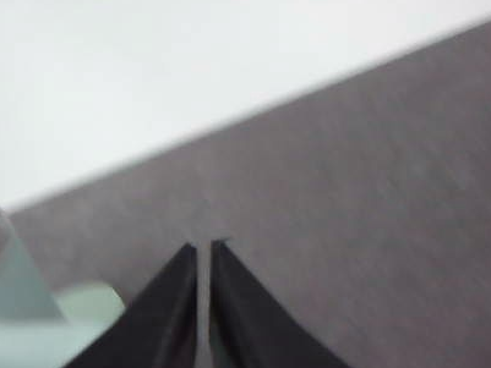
Prompt: How far laterally do the gripper fingers have to travel to be aligned with the steamer handle at (26,351)? [mm] Reply in plain English.
Response: Should be 77 mm left.

Prompt: Is the steamer handle at (26,351) beyond where the jaws end up after a 36 mm advance along their pointing direction?
Response: Yes.

Prompt: Up or down in the image to point at the steamer handle at (26,351)? Reply in plain English.
Response: The gripper should go down.

